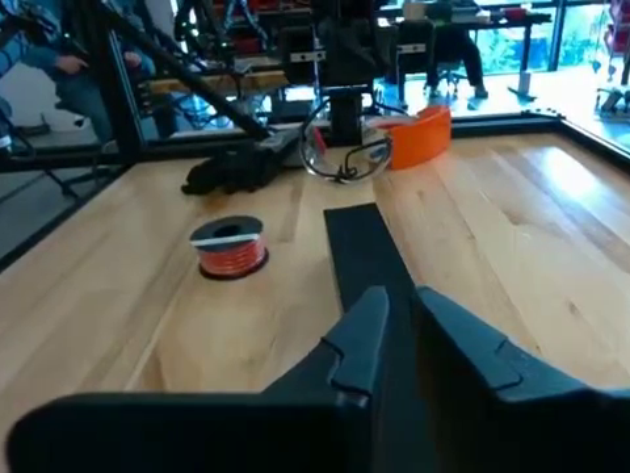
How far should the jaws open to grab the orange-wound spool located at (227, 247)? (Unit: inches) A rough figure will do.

2 inches

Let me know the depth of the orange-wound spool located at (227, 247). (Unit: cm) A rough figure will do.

39 centimeters

